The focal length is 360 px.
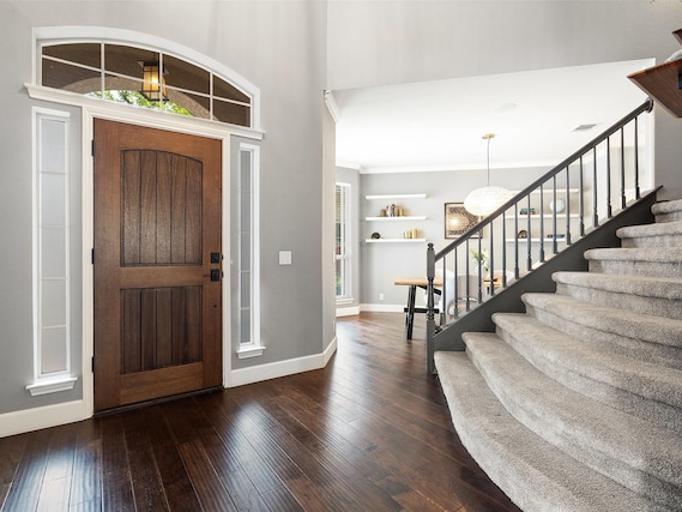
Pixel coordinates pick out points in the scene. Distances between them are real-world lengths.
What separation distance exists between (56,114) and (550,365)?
11.3ft

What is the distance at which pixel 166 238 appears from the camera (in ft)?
9.12

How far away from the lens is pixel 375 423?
2447 millimetres

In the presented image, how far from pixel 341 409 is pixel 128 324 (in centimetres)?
169

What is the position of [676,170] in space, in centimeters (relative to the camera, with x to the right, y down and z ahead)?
(315, -80, 354)

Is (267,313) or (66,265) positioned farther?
(267,313)

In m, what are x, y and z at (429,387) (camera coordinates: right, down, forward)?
(0.75, 1.12, 3.11)

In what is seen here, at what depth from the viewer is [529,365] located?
7.54 feet

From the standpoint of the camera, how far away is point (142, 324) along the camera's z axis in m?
2.69

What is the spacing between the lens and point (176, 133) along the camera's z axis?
283cm

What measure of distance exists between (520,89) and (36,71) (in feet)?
14.3

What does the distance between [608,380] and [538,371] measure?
549mm

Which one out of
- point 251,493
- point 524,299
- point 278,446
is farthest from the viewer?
point 524,299

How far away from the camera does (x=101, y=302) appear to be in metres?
2.52

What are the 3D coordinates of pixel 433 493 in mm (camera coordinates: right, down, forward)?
(430, 1114, 1723)

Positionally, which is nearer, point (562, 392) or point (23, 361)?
point (562, 392)

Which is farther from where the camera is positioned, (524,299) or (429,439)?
(524,299)

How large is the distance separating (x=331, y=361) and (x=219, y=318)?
1.38 m

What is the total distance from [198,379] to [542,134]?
5642 mm

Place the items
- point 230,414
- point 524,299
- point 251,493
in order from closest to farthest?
point 251,493
point 230,414
point 524,299

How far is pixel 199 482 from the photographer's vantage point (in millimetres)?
1779

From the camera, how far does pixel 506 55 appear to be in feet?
12.0

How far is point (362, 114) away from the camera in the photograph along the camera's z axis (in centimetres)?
467
